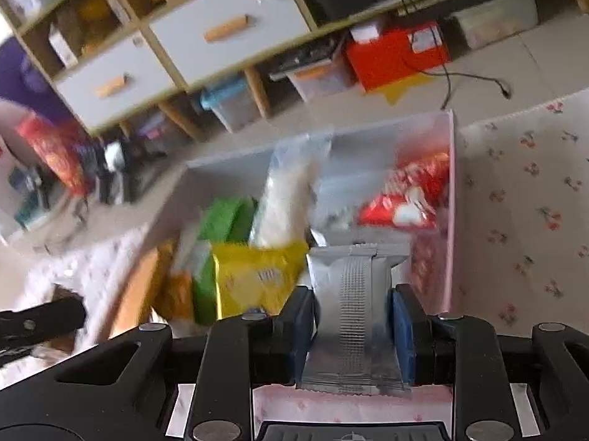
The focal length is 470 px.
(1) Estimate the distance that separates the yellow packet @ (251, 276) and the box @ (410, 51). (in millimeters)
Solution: 905 mm
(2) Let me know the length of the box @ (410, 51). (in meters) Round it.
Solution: 0.23 m.
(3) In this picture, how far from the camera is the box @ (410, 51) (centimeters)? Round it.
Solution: 108 cm or so.
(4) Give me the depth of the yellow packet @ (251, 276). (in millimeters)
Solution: Somewhere near 277 mm.
